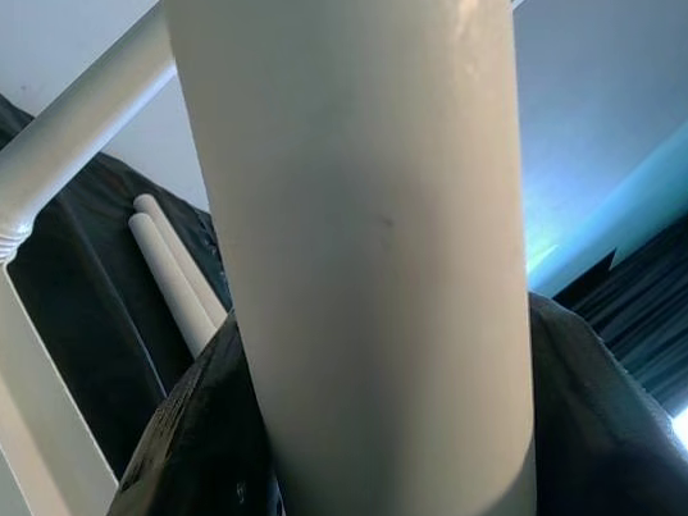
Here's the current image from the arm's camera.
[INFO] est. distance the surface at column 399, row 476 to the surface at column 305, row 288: 25 mm
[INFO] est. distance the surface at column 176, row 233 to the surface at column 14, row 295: 476 mm
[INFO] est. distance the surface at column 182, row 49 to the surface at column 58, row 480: 308 mm
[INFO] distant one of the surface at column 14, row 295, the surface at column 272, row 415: the surface at column 14, row 295
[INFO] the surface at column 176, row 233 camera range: 806 mm
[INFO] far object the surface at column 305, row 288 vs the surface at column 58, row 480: the surface at column 58, row 480
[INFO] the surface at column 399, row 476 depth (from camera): 59 mm
